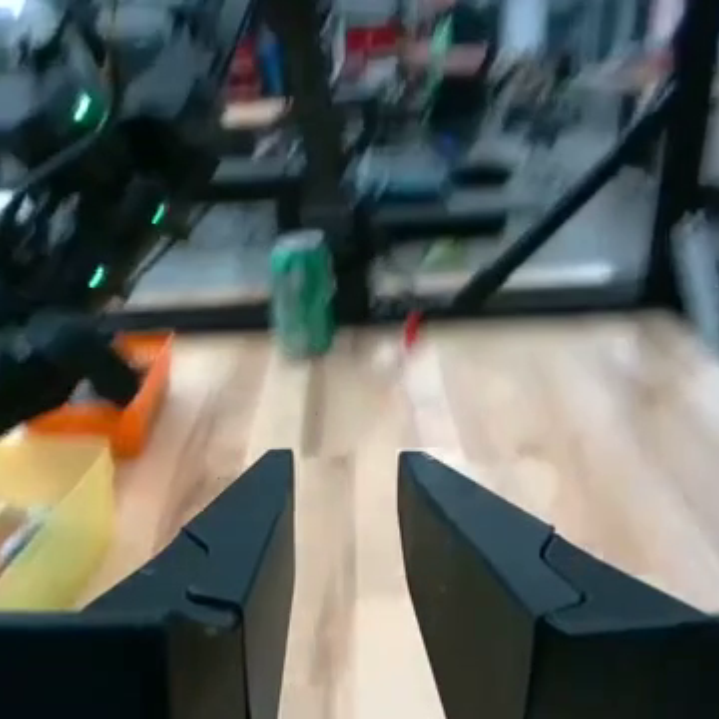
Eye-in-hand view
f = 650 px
1. Measure longest side of the green can. Report lengths in inches.
5.2 inches
2. I want the one farther from the camera, the yellow tub near (36, 470) or the green can.
The green can
3. Quick one: depth of the orange tub near (130, 428), in inches?
21.1 inches
4. I'm about to grab the green can. How wide is it, in inches?
2.5 inches
